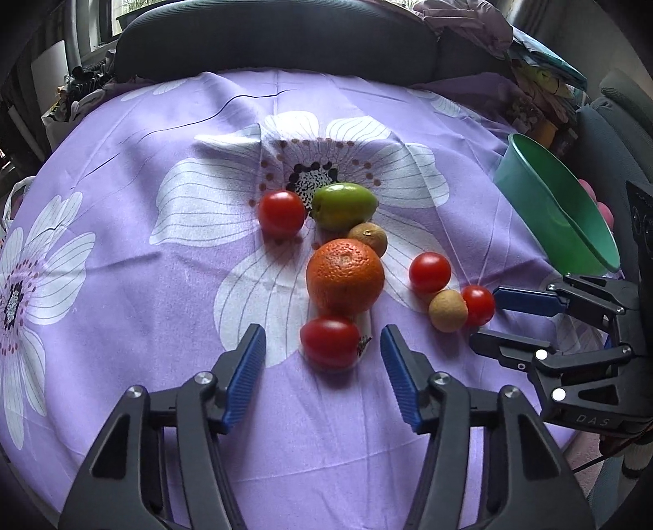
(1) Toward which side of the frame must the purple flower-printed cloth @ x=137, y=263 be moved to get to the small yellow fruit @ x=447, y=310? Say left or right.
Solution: Right.
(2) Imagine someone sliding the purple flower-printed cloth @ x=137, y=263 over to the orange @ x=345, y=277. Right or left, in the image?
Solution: Right.
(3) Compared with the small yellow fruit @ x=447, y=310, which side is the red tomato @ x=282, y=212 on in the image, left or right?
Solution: Left.
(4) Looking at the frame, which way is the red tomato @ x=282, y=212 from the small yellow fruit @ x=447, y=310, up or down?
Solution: Up.
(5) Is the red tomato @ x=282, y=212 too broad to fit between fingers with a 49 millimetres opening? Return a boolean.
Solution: False
